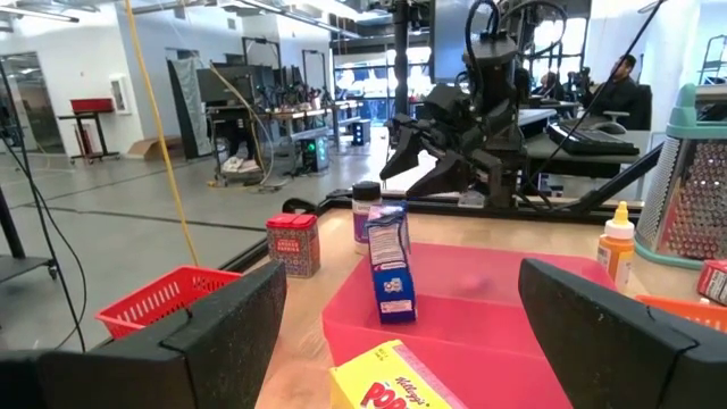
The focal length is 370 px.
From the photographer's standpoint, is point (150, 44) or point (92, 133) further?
point (92, 133)

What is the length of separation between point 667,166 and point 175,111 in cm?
615.0

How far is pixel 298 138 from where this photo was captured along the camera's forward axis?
4859 mm

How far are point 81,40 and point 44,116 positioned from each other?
49.73 inches

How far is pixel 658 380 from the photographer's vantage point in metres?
0.062

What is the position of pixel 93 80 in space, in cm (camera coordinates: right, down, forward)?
(-403.9, -189.5, 538.2)

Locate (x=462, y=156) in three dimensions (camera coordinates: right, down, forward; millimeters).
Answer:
(120, -65, 459)

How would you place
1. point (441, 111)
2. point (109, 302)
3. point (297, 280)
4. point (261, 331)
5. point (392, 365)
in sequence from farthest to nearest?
point (109, 302) > point (297, 280) > point (441, 111) > point (392, 365) > point (261, 331)

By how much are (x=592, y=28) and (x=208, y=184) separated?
478.1 cm

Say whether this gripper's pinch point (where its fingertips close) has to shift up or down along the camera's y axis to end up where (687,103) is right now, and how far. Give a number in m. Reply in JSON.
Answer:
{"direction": "up", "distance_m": 0.157}

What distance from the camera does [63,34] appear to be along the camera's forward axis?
518.4cm

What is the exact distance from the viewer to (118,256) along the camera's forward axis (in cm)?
267.3

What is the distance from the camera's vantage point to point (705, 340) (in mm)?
61

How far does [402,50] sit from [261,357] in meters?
1.286

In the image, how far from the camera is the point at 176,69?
5194mm

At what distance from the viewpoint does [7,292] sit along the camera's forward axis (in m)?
2.245

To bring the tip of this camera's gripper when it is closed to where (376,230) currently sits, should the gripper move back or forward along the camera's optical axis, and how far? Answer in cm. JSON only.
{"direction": "forward", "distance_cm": 27.0}

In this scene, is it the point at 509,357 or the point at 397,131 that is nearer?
the point at 509,357

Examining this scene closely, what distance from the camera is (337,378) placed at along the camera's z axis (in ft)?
0.555

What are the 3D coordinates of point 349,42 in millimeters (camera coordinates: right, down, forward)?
(-242, -2316, 5129)

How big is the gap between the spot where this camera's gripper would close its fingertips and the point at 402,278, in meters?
0.283

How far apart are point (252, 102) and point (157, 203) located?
156.4 cm

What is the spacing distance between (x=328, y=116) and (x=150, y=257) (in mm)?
3251

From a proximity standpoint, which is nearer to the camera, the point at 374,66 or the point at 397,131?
the point at 397,131

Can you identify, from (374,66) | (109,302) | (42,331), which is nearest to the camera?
(42,331)

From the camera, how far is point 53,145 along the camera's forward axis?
18.139 feet

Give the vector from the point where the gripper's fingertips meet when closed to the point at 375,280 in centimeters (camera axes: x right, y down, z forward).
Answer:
(-0.1, 5.7, 27.8)
